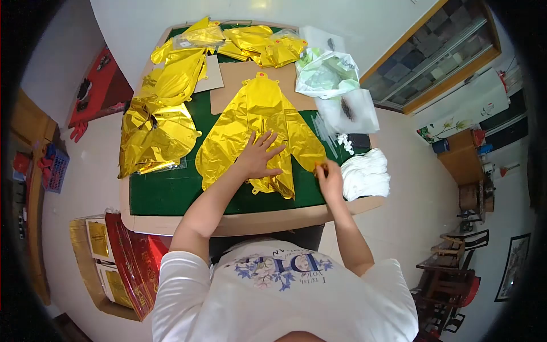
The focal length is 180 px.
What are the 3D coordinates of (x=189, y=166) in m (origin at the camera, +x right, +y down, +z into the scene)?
(-0.239, -0.007, 0.448)

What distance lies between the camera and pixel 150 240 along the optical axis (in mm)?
597

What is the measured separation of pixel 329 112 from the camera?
23.59 inches

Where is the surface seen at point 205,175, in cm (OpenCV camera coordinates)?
(-19.1, 1.9, 45.7)

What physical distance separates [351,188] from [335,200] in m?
0.095

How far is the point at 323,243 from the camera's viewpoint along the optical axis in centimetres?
65.7

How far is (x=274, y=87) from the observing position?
0.564 meters

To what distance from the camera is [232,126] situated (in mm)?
509

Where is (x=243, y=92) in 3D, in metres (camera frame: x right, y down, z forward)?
(-0.107, -0.258, 0.540)

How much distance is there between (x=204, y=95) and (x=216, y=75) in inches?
3.25

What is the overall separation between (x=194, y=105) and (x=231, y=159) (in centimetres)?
22.2

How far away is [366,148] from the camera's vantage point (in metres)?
0.619

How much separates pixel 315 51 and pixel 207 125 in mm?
503

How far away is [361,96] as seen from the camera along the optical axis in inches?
25.31

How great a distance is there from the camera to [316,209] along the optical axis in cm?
51.1

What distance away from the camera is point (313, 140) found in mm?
566

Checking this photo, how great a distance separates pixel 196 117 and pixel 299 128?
33.1cm

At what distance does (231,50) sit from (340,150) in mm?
592
